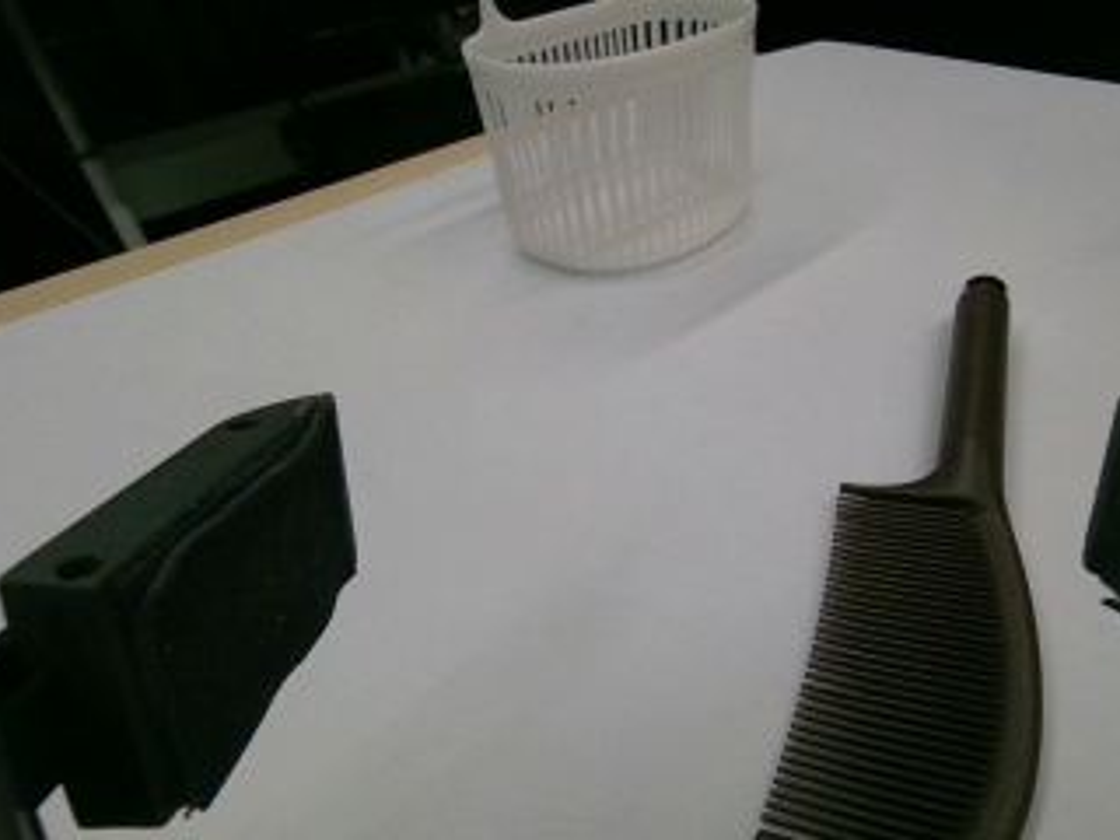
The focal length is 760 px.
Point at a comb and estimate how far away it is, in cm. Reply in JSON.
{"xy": [915, 729], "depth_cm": 16.4}
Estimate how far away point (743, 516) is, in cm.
22.6
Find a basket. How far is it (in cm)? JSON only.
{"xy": [617, 78], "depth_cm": 28.6}
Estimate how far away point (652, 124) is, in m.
0.305
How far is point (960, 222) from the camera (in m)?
0.372
